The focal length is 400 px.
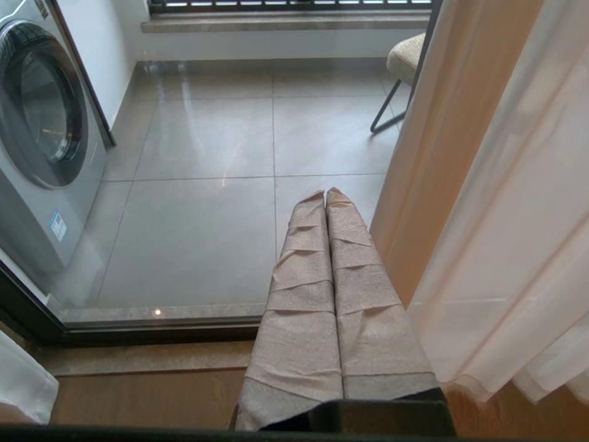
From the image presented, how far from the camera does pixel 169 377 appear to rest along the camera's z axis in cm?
110.8

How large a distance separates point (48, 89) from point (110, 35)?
24.74 inches

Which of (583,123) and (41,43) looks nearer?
(583,123)

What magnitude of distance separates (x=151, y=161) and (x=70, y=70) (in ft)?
1.475

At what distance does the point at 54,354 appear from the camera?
1.127 meters

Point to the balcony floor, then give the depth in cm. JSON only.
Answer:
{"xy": [204, 233], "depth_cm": 141.2}

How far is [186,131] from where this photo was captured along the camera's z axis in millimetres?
1731

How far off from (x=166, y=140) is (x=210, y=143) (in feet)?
0.623

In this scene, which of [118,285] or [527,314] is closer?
[527,314]

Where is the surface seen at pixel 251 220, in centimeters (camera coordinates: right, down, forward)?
(-15.3, 0.3, 144.5)

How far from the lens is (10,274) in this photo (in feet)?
2.924

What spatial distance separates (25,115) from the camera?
3.382 feet

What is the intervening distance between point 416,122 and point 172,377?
100.6 centimetres

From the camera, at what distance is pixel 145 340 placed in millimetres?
1153

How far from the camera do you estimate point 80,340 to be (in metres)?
1.127

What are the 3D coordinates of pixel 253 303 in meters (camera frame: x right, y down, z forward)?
(-0.127, 0.263, 1.255)

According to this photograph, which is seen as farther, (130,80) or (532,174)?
(130,80)

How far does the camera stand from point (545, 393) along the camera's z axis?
1051 millimetres
